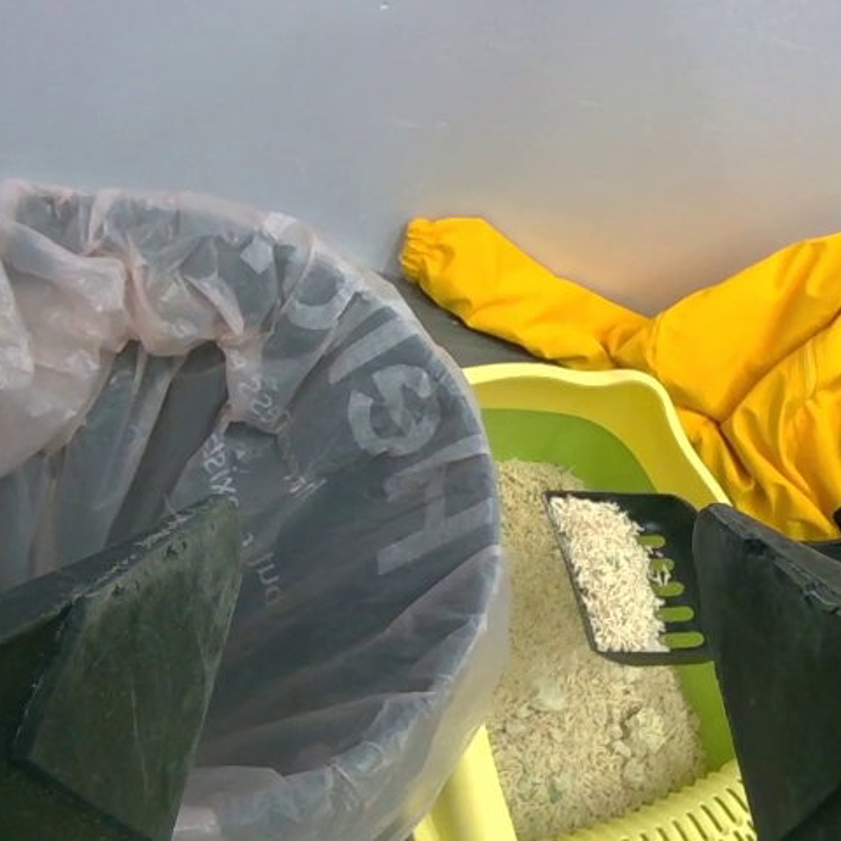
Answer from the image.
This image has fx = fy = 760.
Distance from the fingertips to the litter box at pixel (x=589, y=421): 441 millimeters.
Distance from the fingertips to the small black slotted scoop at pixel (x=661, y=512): 317 millimeters.
